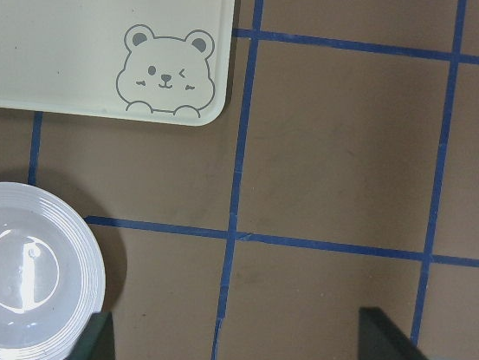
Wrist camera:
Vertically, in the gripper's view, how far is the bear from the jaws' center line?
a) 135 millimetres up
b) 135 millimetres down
a
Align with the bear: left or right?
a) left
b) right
a
